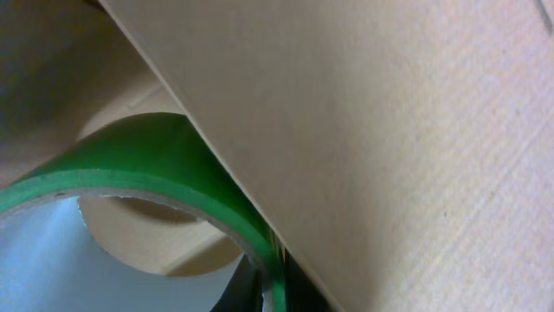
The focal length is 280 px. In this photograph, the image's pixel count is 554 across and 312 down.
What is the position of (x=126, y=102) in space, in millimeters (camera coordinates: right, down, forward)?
(-78, -28, 148)

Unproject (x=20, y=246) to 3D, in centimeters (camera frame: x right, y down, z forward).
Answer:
(-8.2, 2.9, 9.0)

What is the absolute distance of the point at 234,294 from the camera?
0.204 ft

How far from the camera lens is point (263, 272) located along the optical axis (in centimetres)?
7.5

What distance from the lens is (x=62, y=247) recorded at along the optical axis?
104mm

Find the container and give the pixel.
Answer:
(390, 130)

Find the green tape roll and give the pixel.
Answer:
[130,160]

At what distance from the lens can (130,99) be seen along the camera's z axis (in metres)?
0.148

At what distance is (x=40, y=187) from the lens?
60 mm

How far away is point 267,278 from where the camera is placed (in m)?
0.075

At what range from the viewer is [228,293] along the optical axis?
0.062m

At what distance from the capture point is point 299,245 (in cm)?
6.9
